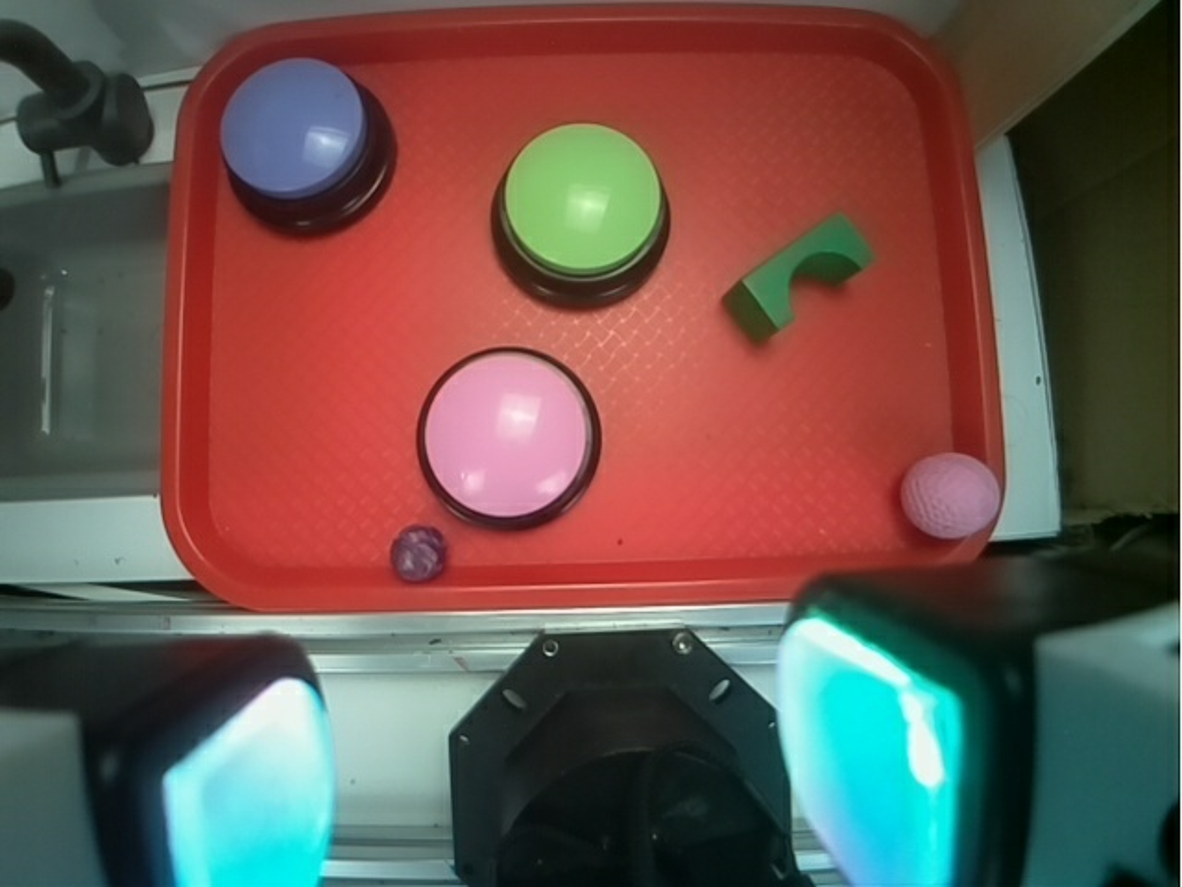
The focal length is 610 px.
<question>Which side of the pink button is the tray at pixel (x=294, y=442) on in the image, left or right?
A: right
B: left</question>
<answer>B: left</answer>
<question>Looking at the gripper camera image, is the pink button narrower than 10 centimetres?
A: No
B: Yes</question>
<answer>B: Yes</answer>
